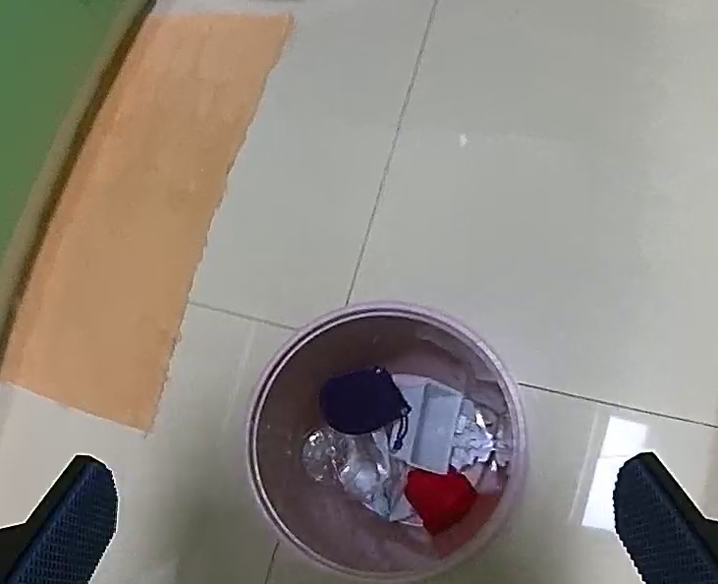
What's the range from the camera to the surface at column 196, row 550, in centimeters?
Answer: 62.9 centimeters.
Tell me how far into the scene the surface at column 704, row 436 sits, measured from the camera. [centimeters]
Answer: 55.6 centimeters.
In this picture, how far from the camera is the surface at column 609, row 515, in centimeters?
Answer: 55.6 centimeters.
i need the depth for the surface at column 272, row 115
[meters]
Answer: 0.769 meters.
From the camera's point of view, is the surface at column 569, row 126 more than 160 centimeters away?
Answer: Nope.
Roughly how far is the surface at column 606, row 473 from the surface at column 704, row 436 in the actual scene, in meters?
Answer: 0.119 meters.
